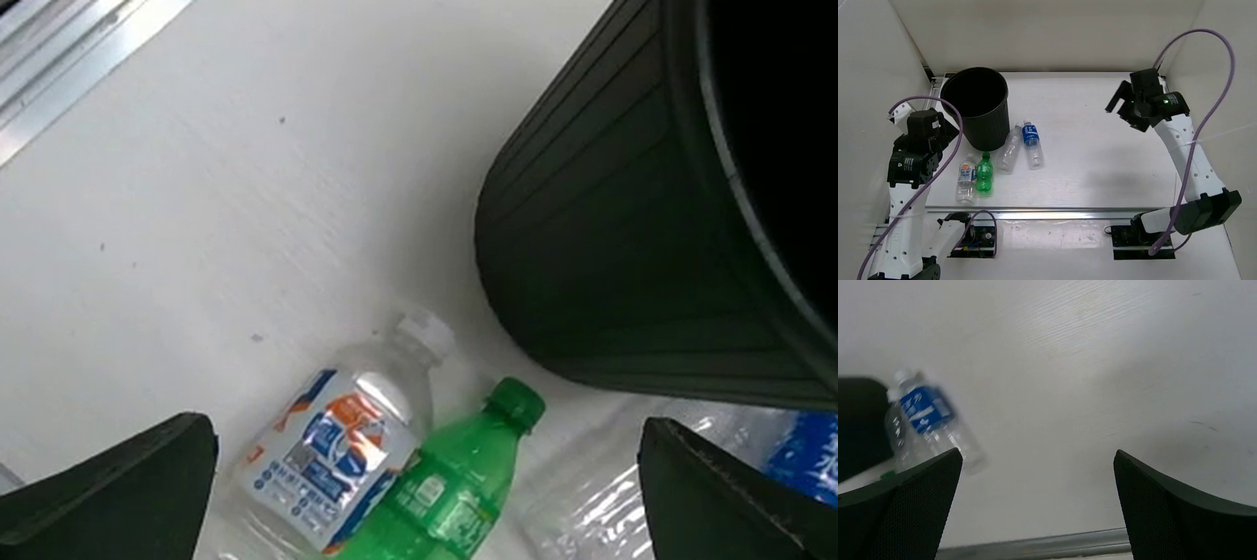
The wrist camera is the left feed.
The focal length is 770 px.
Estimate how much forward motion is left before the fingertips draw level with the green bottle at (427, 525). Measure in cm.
9.1 centimeters

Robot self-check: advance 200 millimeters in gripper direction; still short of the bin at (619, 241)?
nope

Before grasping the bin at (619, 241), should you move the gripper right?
yep

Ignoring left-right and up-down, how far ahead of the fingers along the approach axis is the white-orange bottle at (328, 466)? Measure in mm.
104 millimeters

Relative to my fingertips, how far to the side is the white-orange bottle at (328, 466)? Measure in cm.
left by 5.3 centimeters

